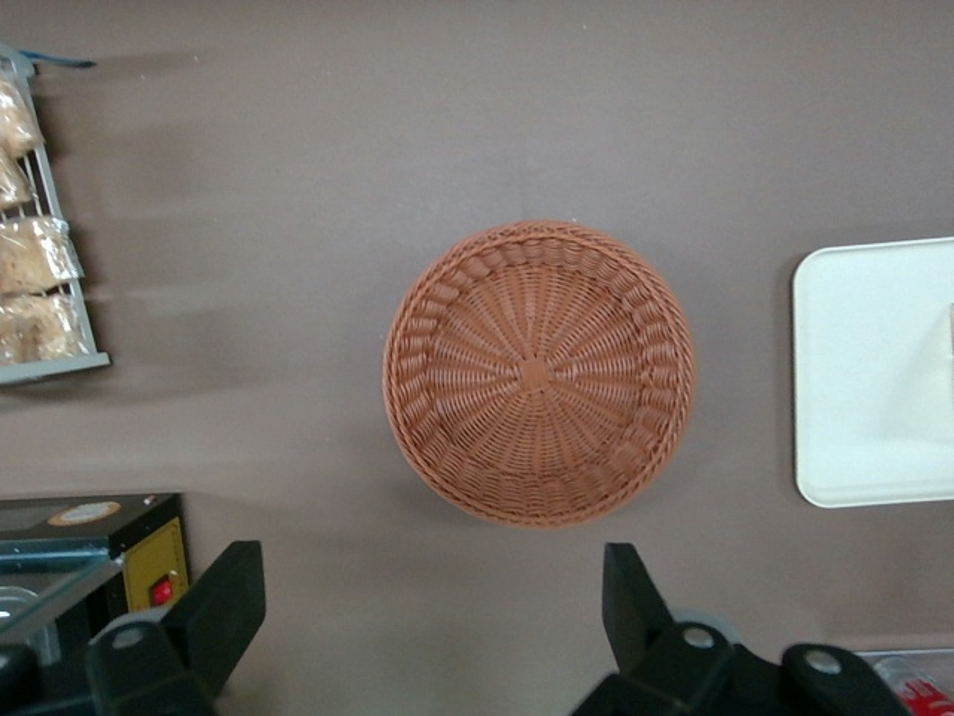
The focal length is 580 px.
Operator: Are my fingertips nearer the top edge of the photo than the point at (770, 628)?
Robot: Yes.
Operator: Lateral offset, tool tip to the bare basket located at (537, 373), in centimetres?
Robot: 7.1 cm to the right.
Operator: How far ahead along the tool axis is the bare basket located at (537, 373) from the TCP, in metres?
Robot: Around 0.424 m.
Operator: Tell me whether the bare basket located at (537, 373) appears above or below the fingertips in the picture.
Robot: Above.
